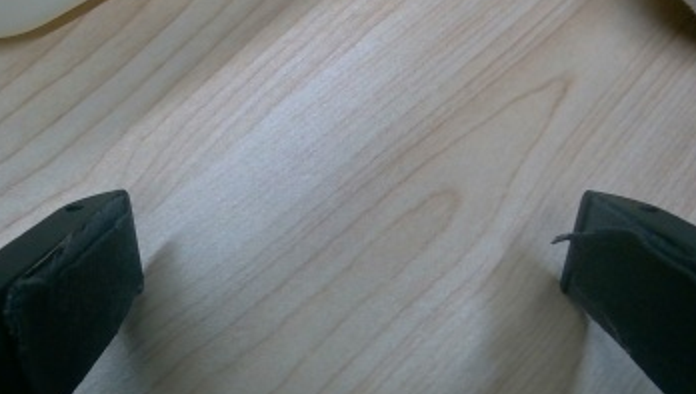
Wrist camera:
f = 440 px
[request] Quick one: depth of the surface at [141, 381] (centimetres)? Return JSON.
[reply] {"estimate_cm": 8.4}
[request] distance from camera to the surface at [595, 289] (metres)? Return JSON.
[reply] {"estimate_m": 0.080}
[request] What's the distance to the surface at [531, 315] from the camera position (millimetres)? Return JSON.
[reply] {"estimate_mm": 95}
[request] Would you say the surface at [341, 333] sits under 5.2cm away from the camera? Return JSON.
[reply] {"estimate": false}
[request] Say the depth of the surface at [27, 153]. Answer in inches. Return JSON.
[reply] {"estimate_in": 4.1}
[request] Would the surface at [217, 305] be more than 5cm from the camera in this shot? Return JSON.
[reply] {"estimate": true}
